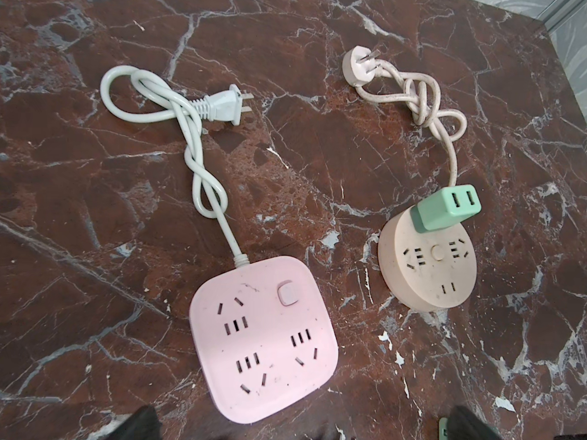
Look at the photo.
TCP aim correction toward the green plug	right 12.3 cm, up 0.3 cm
sideways move to the round beige strip at (427, 263)	right 12.0 cm
the pink square power strip at (263, 339) horizontal offset from tool tip	left 2.8 cm
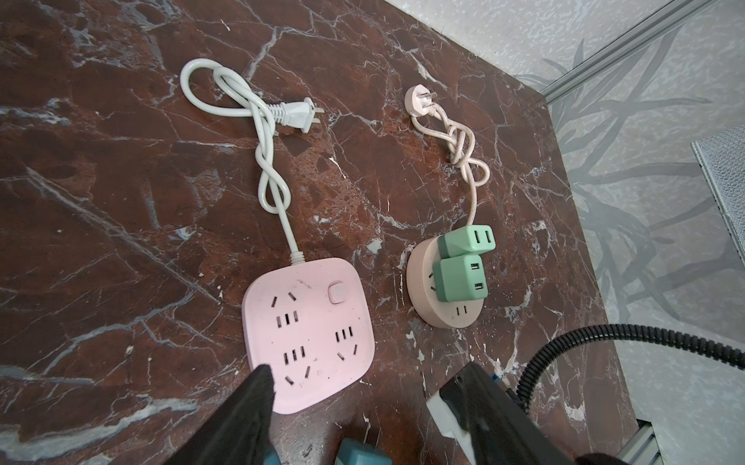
sideways move to the pink power strip at (310, 322)	left 4.5 cm
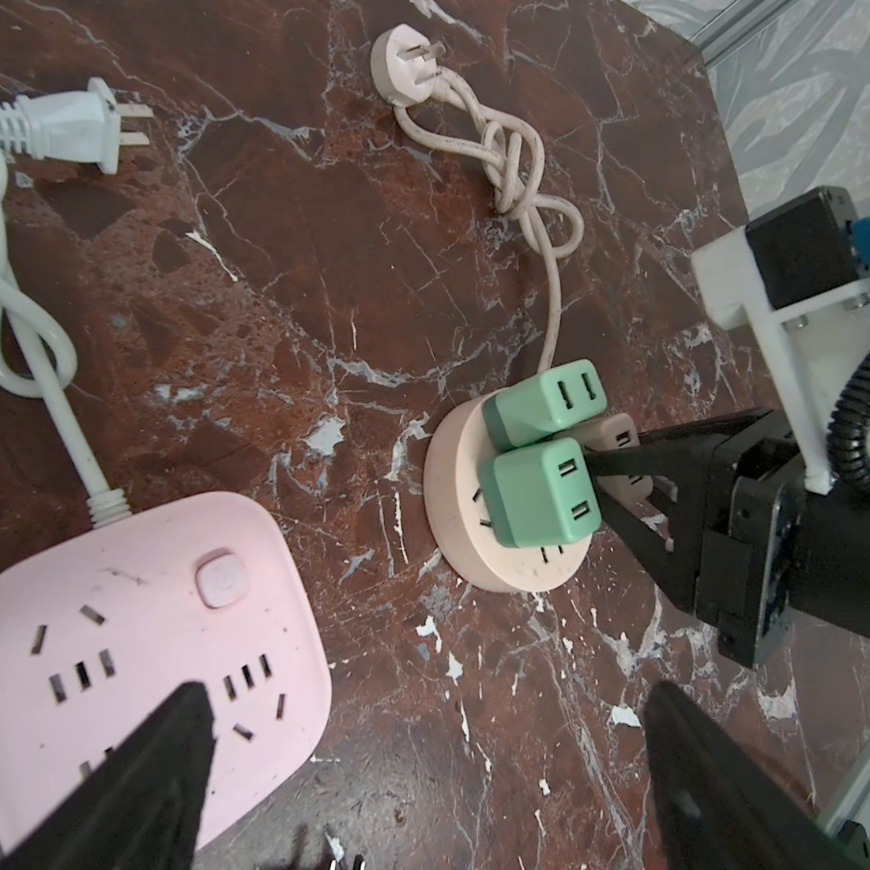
sideways move to the pink square power strip at (137, 637)	left 9.1 cm
